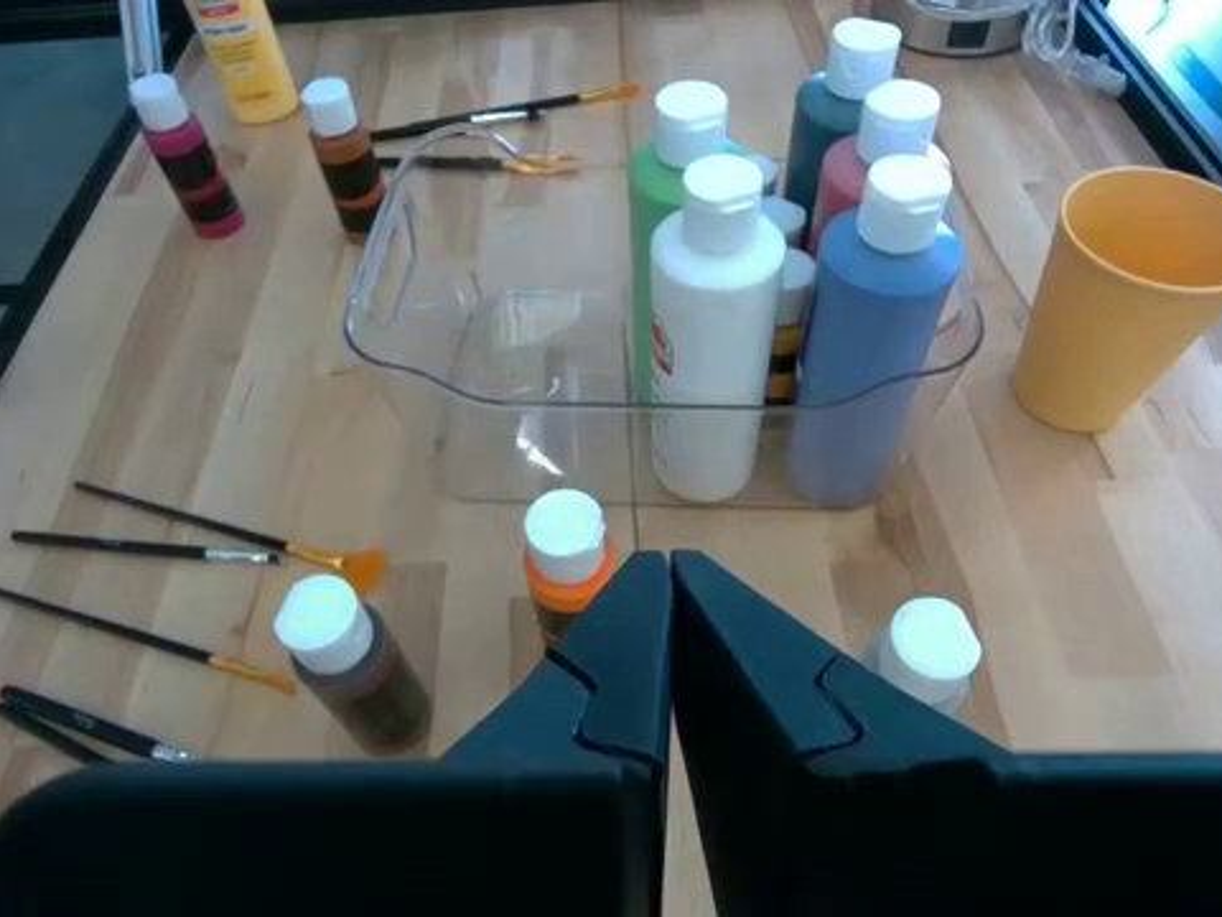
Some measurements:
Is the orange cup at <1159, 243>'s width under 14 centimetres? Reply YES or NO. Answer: YES
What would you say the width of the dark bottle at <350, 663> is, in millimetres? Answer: 29 millimetres
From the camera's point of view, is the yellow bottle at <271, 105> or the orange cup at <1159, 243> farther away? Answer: the yellow bottle
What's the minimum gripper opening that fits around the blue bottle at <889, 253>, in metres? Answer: 0.04 metres
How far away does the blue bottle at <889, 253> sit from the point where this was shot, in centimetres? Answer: 28 centimetres
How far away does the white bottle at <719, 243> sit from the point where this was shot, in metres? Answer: 0.28 metres
